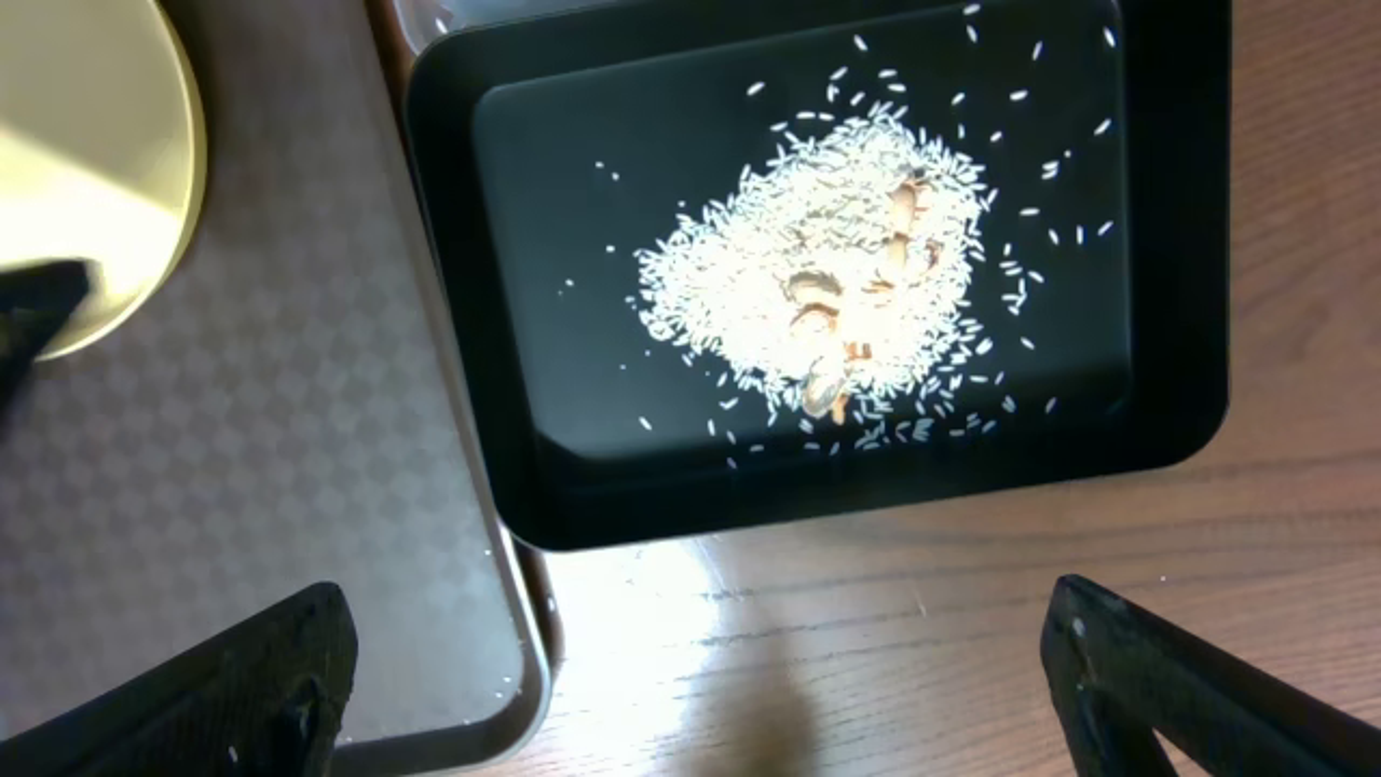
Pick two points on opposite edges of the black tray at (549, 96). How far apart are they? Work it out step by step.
Actual size: about 28.1 cm
Edge pixels: (450, 295), (1227, 195)
Size in pixels = sqrt((1227 - 450)^2 + (295 - 195)^2) = 783 px
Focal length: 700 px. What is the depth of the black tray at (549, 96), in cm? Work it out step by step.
Depth = focal length * actual size / size in pixels = 700 * 28.1 / 783 = 25.1 cm
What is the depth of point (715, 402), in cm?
29.5
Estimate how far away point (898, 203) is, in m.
0.273
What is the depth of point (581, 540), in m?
0.279
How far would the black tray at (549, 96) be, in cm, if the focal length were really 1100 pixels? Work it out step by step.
Depth = focal length * actual size / size in pixels = 1100 * 28.1 / 783 = 39.5 cm
